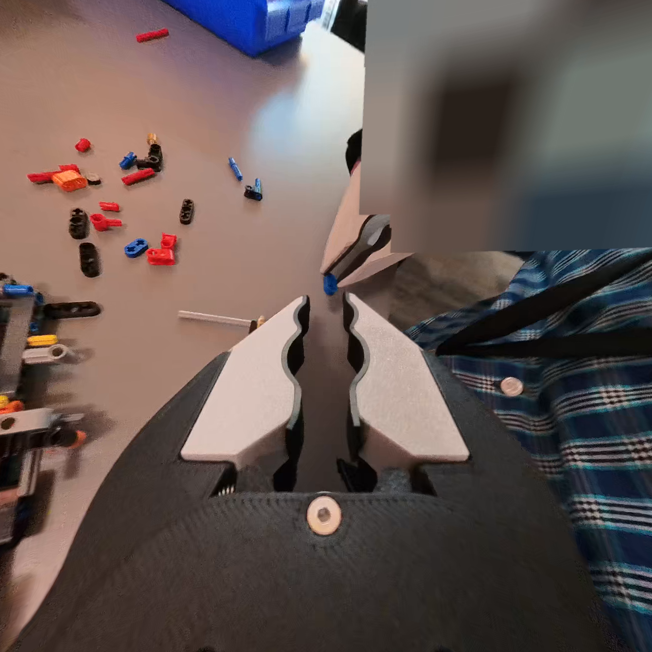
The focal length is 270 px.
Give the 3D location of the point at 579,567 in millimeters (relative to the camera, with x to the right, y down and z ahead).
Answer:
(43, 41, 46)

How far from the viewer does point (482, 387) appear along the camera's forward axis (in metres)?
0.161

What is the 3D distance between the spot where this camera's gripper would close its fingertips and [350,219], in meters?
0.048

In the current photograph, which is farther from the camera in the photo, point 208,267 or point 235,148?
point 235,148

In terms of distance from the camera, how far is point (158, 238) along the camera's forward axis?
7.52 inches

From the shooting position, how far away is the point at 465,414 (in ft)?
0.238

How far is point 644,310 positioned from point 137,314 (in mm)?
255

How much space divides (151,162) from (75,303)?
0.128m

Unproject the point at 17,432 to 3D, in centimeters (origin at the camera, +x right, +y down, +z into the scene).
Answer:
(-12.1, 4.2, 10.8)

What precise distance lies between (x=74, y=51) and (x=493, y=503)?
1.400 ft

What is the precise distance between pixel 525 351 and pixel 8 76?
408 mm

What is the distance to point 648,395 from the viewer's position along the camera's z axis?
4.29 inches

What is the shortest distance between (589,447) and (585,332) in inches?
2.12

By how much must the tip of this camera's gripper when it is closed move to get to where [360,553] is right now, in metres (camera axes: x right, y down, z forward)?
(0.005, 0.053, -0.107)

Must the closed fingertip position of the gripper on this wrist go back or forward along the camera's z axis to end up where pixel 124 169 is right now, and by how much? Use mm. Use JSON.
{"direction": "forward", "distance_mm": 55}

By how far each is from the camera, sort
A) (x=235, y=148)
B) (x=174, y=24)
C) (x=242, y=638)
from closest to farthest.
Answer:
(x=242, y=638), (x=235, y=148), (x=174, y=24)

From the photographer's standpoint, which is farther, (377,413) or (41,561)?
(41,561)

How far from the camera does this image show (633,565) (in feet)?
0.294

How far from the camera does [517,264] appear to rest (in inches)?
47.93

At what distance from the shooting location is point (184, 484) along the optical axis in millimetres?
58

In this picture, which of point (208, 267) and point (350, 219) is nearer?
point (350, 219)

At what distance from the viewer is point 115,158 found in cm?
20.9

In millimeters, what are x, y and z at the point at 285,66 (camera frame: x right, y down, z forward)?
(-57, -362, 382)

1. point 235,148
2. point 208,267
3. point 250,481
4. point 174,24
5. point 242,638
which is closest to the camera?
point 242,638

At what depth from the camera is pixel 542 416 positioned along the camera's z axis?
0.454ft

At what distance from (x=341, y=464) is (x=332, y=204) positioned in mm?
237

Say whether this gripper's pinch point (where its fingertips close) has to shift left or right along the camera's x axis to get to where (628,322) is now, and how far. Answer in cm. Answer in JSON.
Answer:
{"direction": "right", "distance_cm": 13.5}
